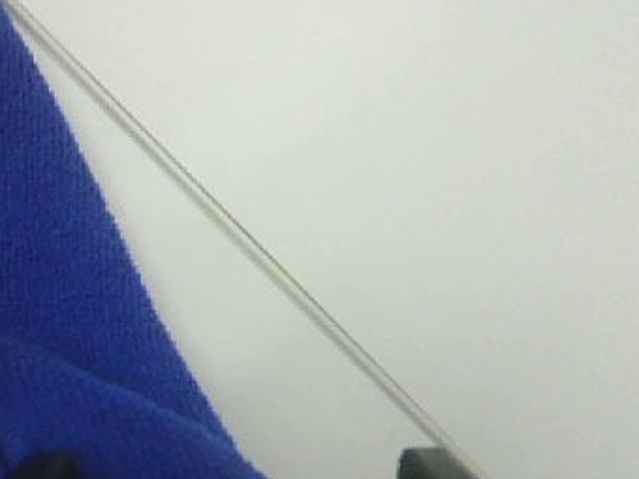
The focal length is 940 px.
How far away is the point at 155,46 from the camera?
20.3 cm

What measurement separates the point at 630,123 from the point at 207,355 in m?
0.14

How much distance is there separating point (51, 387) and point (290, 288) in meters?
0.06

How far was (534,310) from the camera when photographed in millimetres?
215

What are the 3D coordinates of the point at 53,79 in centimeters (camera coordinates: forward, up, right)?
(18.9, 3.3, -5.4)

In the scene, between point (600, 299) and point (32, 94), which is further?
point (600, 299)

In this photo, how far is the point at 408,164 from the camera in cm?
21.8

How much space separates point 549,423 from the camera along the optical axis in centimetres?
20.4

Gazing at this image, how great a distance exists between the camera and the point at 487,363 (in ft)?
0.67

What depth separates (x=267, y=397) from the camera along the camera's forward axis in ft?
0.59

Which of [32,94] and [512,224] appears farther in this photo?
[512,224]

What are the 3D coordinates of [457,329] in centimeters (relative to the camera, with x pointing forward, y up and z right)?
(20.4, -1.9, 2.9)

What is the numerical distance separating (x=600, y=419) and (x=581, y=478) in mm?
15

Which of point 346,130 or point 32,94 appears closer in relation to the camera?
point 32,94

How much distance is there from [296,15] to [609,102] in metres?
0.09

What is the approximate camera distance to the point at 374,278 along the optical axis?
201 millimetres

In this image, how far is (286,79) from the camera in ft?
0.70

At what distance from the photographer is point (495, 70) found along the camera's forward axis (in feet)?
0.79

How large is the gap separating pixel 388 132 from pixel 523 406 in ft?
0.22

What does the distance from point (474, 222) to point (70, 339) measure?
0.333 ft

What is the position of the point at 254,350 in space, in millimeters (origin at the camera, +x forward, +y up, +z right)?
(183, -22, -13)
